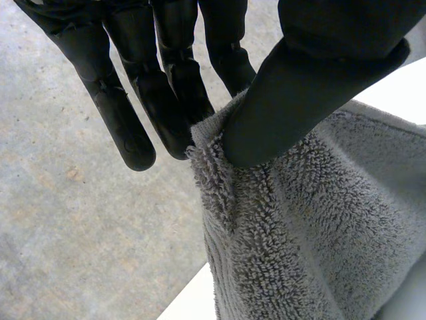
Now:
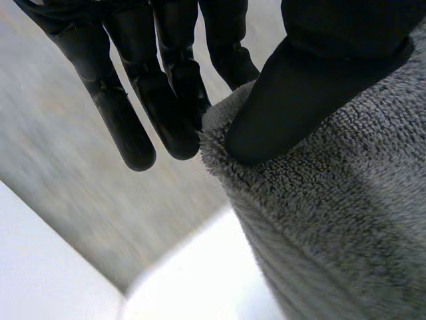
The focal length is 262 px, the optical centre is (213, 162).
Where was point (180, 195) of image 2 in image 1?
[142, 280]
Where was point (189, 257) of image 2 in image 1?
out of view
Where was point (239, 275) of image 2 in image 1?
out of view
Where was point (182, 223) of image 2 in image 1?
[147, 308]
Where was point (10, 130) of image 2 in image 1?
out of view
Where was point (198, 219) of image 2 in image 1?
[162, 301]
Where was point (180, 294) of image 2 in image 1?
out of view
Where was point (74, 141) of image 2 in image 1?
[41, 246]
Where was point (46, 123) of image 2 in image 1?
[13, 233]
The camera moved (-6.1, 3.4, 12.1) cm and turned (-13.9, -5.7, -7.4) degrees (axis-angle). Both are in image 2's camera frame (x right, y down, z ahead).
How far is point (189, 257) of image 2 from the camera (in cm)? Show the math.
Same point in image 1: out of view, so can't triangulate
Estimated depth: about 55.7 cm
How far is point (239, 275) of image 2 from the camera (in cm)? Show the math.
Same point in image 1: out of view, so can't triangulate
Estimated depth: about 42.8 cm
